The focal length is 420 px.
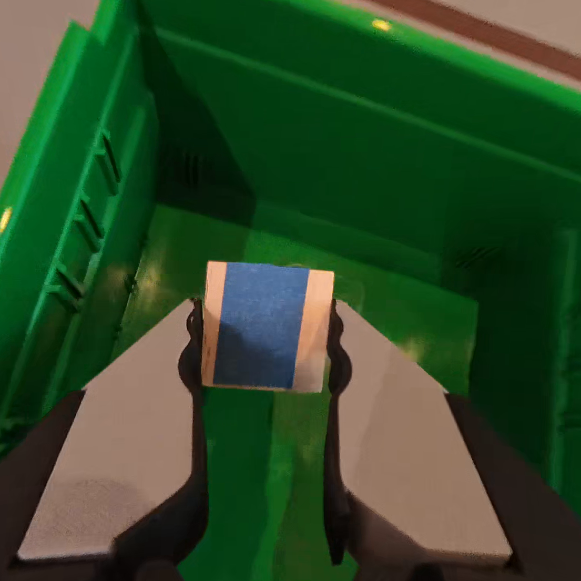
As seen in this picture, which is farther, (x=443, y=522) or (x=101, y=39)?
(x=101, y=39)

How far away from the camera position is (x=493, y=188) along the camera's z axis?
0.192 m

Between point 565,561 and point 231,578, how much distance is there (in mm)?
157

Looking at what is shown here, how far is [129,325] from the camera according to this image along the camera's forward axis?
0.194 metres

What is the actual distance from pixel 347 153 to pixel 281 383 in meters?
0.107

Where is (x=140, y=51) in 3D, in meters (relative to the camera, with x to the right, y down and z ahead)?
(-0.054, -0.083, 0.159)

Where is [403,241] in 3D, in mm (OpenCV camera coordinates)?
(60, -25, 238)

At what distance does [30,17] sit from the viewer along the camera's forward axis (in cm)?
23.1

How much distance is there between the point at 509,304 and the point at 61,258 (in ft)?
0.670

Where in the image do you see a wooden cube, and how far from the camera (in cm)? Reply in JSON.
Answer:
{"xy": [264, 327], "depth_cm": 12.8}

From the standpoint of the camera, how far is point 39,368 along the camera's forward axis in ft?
0.402

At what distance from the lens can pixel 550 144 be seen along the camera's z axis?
16.9 centimetres

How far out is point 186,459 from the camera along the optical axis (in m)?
0.072

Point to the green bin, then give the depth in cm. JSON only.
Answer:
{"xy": [336, 145], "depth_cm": 18.5}

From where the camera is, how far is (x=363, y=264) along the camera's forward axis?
0.233m

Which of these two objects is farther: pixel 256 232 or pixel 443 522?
pixel 256 232

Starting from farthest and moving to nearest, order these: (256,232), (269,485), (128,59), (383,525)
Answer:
(256,232)
(269,485)
(128,59)
(383,525)

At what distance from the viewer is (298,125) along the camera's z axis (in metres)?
0.179

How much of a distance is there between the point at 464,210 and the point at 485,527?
0.169 m
